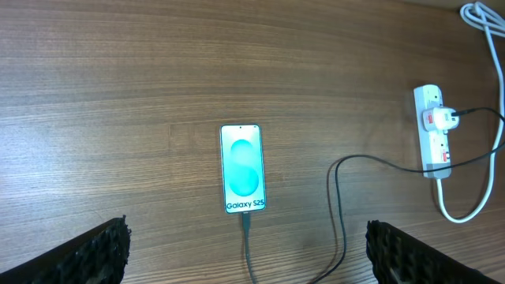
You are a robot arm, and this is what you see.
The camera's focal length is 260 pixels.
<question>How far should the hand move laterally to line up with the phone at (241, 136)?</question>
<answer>0.020 m left</answer>
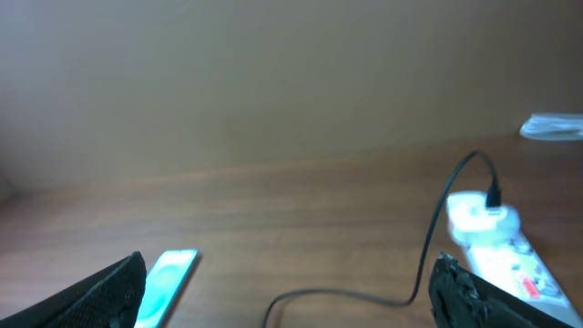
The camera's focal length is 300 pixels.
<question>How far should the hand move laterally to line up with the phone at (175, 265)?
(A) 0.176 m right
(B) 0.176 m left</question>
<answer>B</answer>
